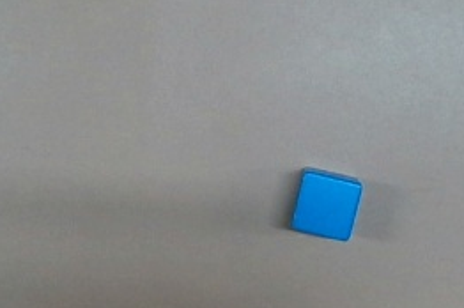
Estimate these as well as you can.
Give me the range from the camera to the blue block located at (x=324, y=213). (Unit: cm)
about 56.5 cm

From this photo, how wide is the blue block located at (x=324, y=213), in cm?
about 4.9 cm

